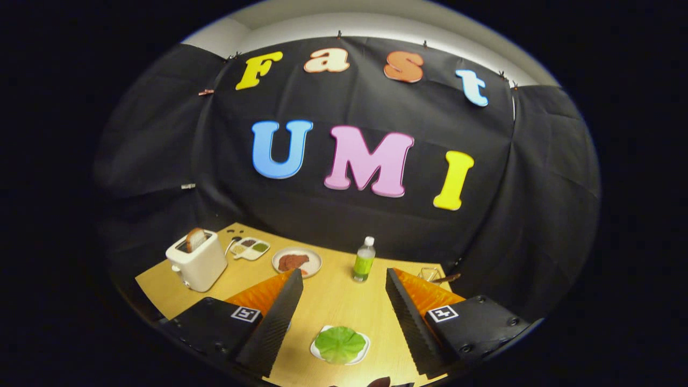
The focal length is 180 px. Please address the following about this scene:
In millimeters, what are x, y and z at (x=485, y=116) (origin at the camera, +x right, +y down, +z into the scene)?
(705, -497, 600)

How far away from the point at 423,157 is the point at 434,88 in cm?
41.9

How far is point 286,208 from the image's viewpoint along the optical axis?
85.9 centimetres

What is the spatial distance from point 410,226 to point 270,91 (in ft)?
3.57

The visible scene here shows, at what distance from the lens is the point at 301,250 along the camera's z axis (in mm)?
731

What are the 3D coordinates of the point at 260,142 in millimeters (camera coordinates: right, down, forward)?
(-453, -342, 775)

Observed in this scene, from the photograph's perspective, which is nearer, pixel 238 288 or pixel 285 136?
pixel 238 288

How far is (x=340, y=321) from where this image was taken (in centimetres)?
40.2

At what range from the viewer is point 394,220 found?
809mm

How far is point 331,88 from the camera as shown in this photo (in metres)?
0.67

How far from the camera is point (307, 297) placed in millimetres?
489

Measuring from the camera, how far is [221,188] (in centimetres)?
90.3

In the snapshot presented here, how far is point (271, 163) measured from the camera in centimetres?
80.0

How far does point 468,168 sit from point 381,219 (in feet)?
1.72

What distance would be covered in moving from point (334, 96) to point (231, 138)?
63.8 centimetres

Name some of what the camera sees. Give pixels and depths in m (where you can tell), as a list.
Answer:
- leaf (339,344)
- bread (195,238)
- divided tray (250,249): 0.685 m
- toaster (197,262)

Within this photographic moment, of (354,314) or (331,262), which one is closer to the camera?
(354,314)

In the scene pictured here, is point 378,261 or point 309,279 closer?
point 309,279
